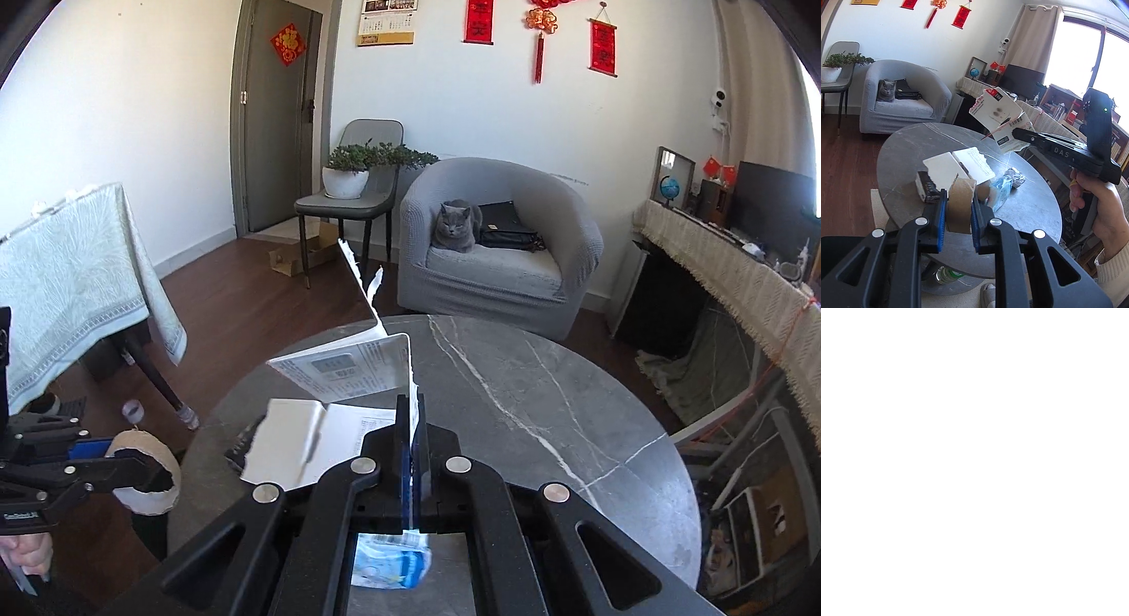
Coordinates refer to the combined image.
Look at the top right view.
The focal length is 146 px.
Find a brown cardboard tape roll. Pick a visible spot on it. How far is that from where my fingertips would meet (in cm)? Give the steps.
Where the fingertips would meet: pixel (957, 194), depth ≈ 13.1 cm
Brown cardboard tape roll: pixel (960, 201), depth ≈ 10.2 cm
Ahead = object depth - fingertip depth = 10.2 - 13.1 = -2.9 cm
Right of the fingertips ≈ 0.3 cm
Down from the fingertips ≈ -0.2 cm
Total distance = √(ahead² + right² + down²) = √((-2.9)² + 0.3² + (-0.2)²) = 2.9 cm
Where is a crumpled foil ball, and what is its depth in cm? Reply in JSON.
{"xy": [1017, 179], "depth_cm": 31.3}
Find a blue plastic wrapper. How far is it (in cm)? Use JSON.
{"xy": [1003, 189], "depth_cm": 21.1}
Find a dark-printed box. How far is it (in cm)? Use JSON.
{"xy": [927, 189], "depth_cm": 19.9}
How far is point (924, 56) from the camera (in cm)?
129.4
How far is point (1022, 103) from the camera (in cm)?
100.3
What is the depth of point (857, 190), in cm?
67.5
